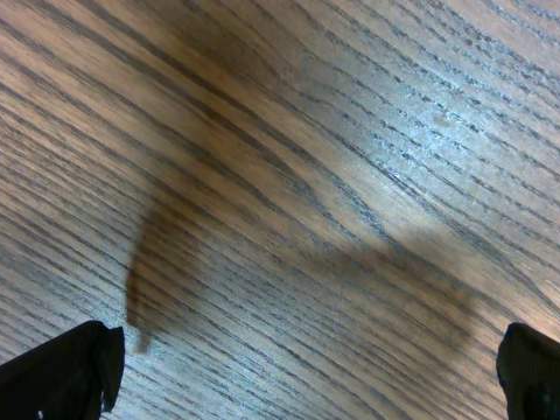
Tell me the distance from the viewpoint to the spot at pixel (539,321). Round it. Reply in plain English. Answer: About 10 cm from the camera.
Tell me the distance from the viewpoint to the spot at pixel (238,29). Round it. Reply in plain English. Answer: About 9 cm from the camera.
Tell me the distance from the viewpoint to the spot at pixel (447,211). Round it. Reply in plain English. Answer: About 9 cm from the camera.
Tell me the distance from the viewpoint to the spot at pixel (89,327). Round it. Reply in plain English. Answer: About 9 cm from the camera.
